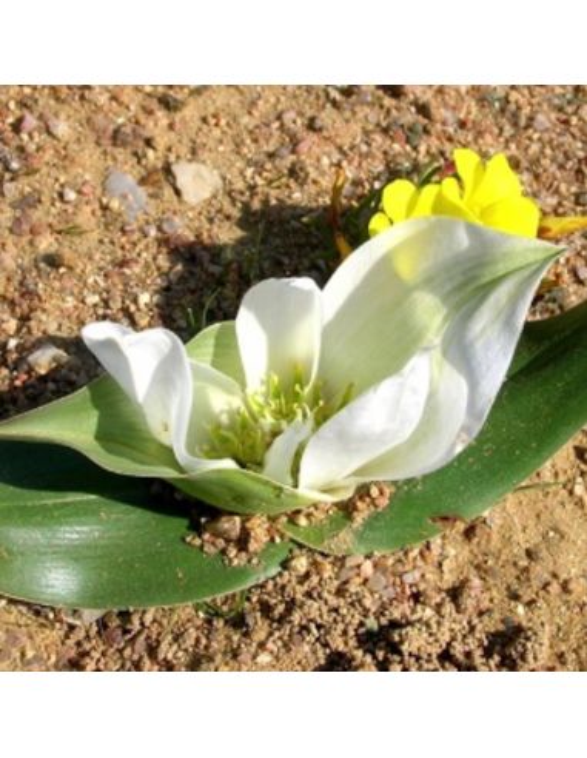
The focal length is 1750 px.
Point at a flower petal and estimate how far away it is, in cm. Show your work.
Pixel: (412, 293)
Edge pixels: (319, 370), (507, 234)
Size in pixels = sqrt((507 - 319)^2 + (370 - 234)^2) = 232 px
Real size ≈ 3.7 cm
Distance from the camera = focal length * real size / size in pixels = 1750 * 3.7 / 232 = 27.9 cm
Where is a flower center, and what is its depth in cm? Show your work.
Pixel: (268, 419)
Edge pixels: (201, 455), (350, 384)
Size in pixels = sqrt((350 - 201)^2 + (455 - 384)^2) = 165 px
Real size ≈ 2.7 cm
Distance from the camera = focal length * real size / size in pixels = 1750 * 2.7 / 165 = 28.6 cm
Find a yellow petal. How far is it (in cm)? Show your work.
Pixel: (513, 216)
Edge pixels: (481, 213), (540, 219)
Size in pixels = sqrt((540 - 481)^2 + (219 - 213)^2) = 59 px
Real size ≈ 1.0 cm
Distance from the camera = focal length * real size / size in pixels = 1750 * 1.0 / 59 = 29.7 cm
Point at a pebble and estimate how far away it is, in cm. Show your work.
Pixel: (196, 181)
Edge pixels: (171, 168), (218, 191)
Size in pixels = sqrt((218 - 171)^2 + (191 - 168)^2) = 52 px
Real size ≈ 1.1 cm
Distance from the camera = focal length * real size / size in pixels = 1750 * 1.1 / 52 = 37.0 cm
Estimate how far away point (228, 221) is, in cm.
35.2
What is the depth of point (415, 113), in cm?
37.0
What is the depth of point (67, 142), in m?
0.358
